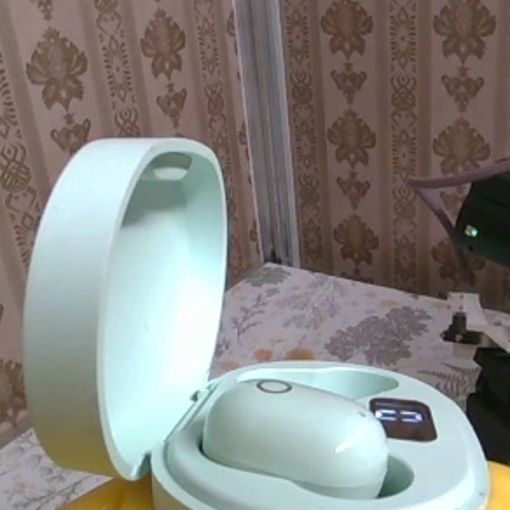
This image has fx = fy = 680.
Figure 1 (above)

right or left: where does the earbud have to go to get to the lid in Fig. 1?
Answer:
Left.
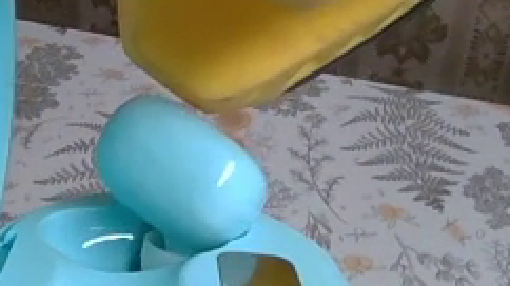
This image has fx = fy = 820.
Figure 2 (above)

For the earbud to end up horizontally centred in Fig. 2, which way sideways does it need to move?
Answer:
Right.
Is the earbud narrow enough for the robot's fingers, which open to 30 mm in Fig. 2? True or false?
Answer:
True.
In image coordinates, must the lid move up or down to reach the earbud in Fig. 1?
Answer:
Down.
